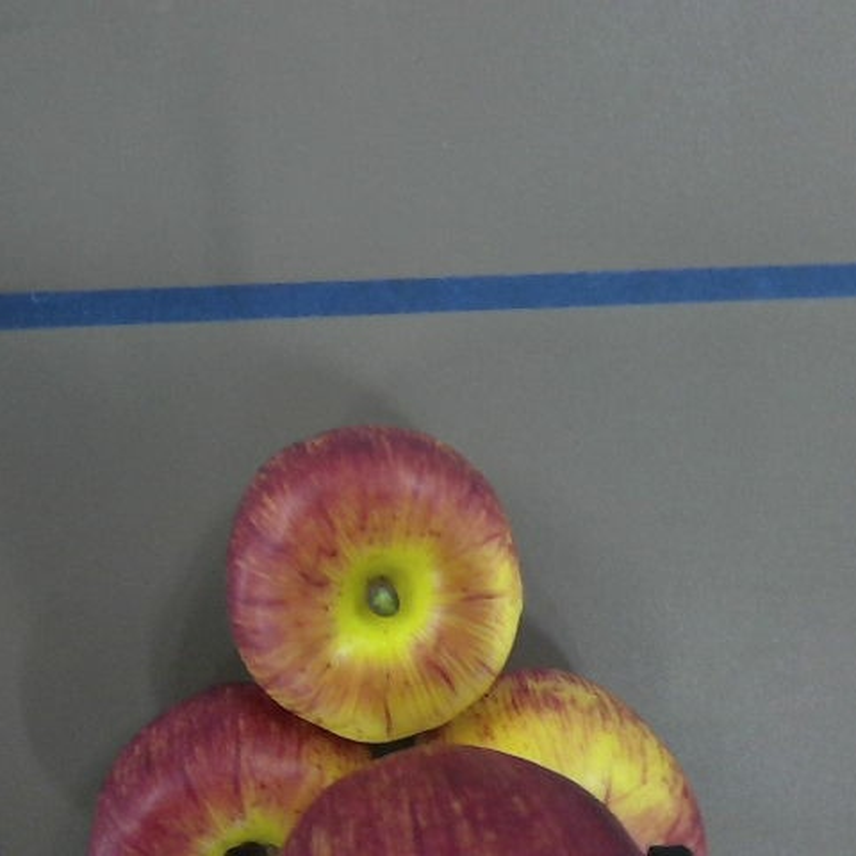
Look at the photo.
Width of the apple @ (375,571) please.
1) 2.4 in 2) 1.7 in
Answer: 1)
